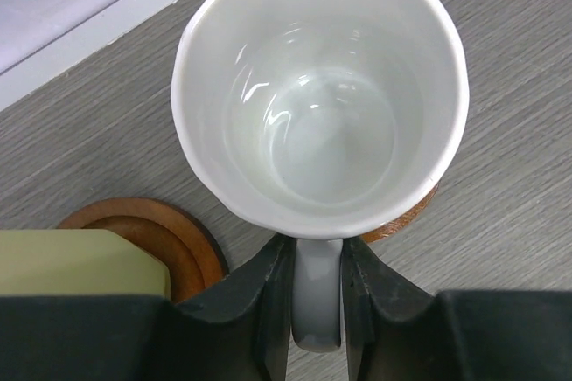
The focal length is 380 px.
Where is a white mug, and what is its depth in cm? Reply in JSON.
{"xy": [319, 79], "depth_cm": 15.6}
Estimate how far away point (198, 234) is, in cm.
19.7
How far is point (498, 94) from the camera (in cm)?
20.0
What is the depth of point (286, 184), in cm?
15.7
